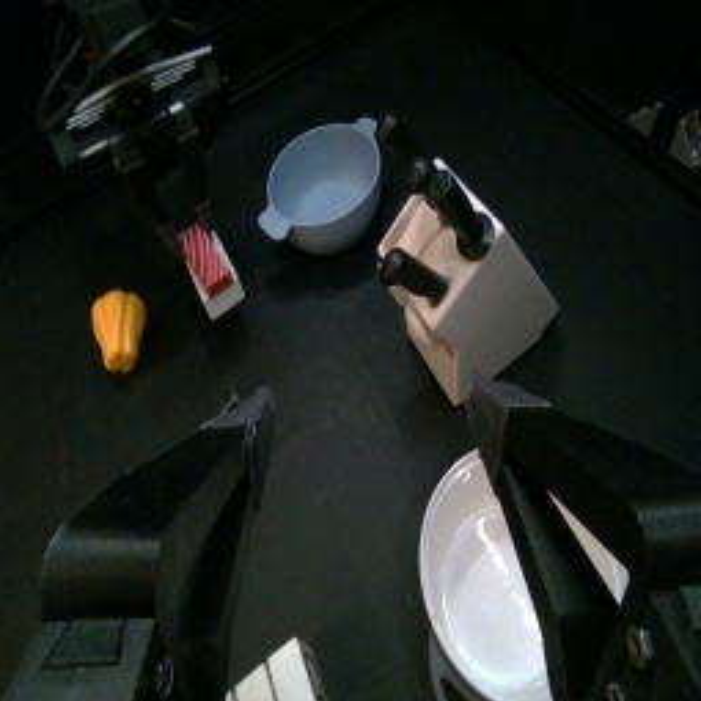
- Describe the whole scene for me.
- A dark work surface holds a light blue bowl with two handles, a pale knife block with black-handled knives, a white dish and a yellow-orange object shaped like a small pepper or squash. Another robot gripper at the upper left is at a small red-and-white striped item with a white base. The black jaws of the camera's own gripper reach in from the bottom of the view.
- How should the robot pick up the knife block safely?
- Grip the block firmly by its pale body and keep it upright so the knives don't slide out.
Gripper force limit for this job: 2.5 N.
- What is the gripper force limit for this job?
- 2.5 N
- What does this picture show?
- It shows a robot gripper's view of a dark surface with kitchen items and toy-like food, and a second gripper in the background.
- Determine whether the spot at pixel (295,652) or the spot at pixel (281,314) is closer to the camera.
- The spot at pixel (295,652)
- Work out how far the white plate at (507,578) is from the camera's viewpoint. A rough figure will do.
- 0.28 m
